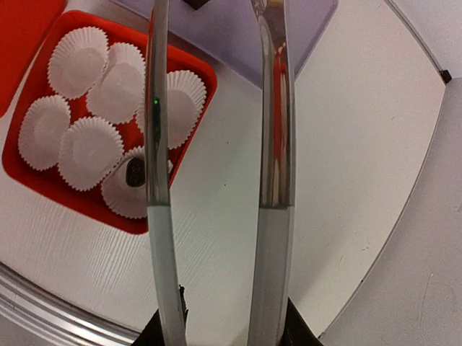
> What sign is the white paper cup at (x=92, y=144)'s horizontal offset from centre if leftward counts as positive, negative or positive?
positive
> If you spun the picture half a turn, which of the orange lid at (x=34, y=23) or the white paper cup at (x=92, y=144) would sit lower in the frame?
the orange lid
